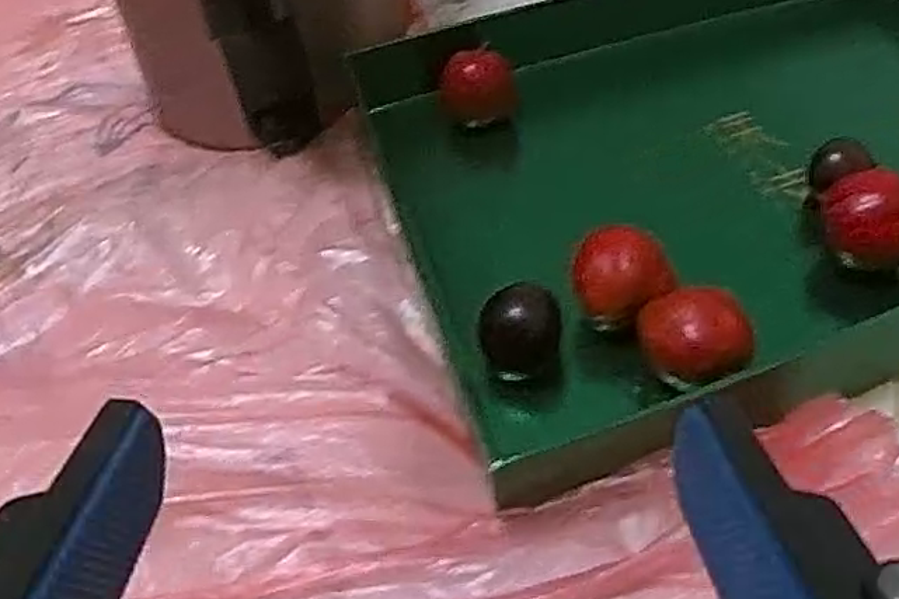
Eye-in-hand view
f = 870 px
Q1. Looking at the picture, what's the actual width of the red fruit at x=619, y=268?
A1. 3.0 centimetres

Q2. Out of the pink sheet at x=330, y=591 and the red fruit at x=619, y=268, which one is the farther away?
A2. The red fruit

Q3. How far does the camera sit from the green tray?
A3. 35.9 centimetres

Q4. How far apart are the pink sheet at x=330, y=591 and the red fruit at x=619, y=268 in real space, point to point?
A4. 12.5 centimetres

